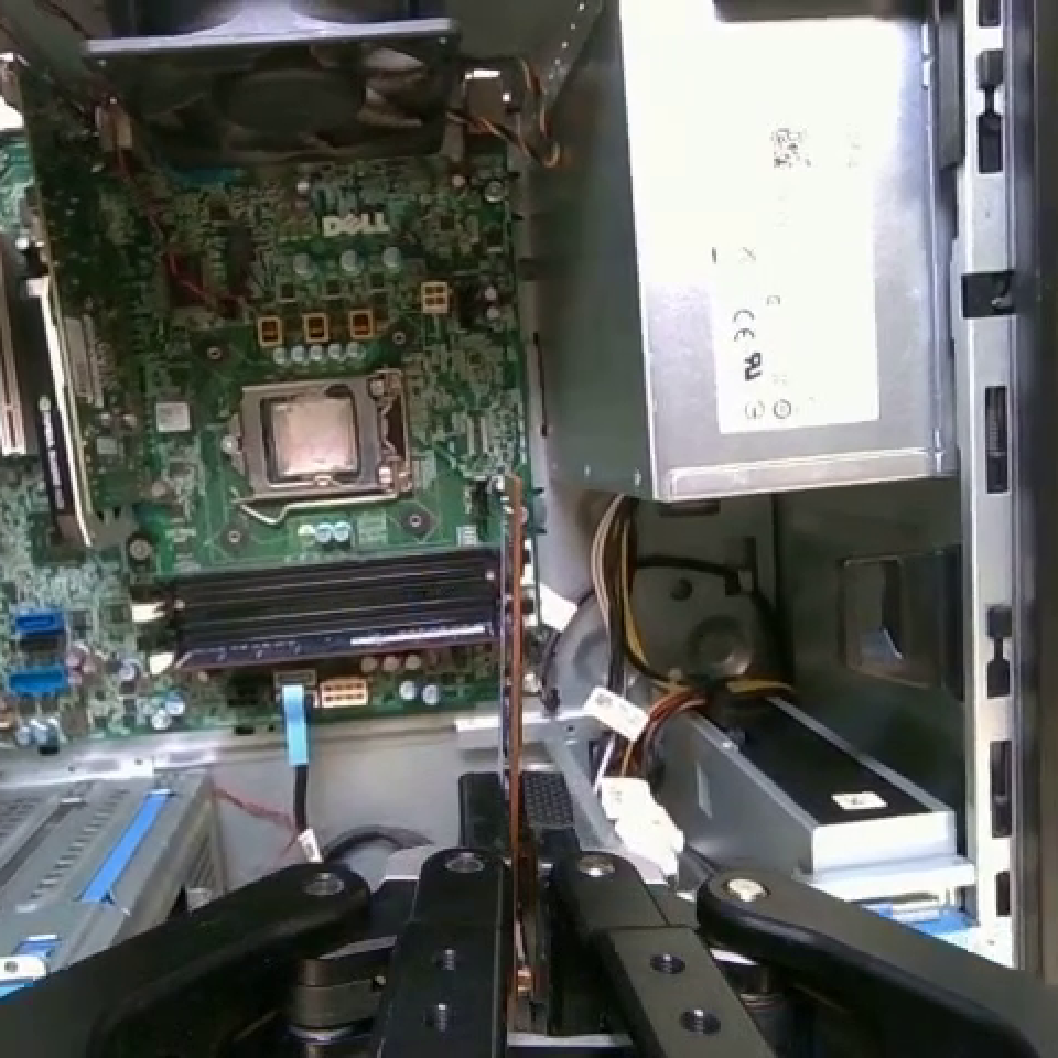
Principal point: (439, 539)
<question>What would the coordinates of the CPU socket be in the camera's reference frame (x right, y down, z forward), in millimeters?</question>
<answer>(-47, -40, 353)</answer>
